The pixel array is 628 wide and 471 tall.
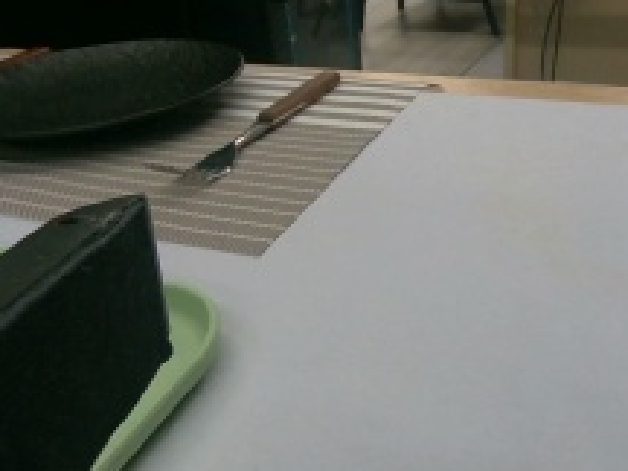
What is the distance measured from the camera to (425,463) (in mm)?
180

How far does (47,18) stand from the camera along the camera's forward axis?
1498 mm

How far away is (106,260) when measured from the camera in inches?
3.20

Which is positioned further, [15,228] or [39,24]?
[39,24]

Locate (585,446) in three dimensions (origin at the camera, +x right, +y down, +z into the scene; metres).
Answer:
(0.079, 0.062, 0.175)

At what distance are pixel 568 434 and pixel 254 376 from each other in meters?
0.11

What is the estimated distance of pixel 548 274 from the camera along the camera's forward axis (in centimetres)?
24.9

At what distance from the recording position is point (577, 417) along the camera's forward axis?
0.18 metres

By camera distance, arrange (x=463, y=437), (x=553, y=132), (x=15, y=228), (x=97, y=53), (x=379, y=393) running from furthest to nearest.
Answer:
(x=97, y=53) → (x=553, y=132) → (x=15, y=228) → (x=379, y=393) → (x=463, y=437)

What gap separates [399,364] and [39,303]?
0.16 meters

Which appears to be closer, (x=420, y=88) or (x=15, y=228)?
(x=15, y=228)

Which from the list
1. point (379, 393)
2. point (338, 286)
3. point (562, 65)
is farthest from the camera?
point (562, 65)

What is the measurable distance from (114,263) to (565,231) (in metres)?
0.24

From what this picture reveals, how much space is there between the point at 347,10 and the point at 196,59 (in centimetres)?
174.7

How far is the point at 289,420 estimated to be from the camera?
205mm

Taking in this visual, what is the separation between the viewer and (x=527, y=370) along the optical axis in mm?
205

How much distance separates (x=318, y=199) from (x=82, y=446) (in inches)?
10.31

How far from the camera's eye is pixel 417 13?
12.636 feet

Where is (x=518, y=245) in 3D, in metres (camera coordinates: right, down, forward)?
(0.091, 0.005, 0.270)

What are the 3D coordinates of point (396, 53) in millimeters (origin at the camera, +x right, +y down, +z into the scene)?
(425, -914, 3143)

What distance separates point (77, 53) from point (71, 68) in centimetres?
2.3

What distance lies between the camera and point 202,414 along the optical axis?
0.21 meters

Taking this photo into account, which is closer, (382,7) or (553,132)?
(553,132)
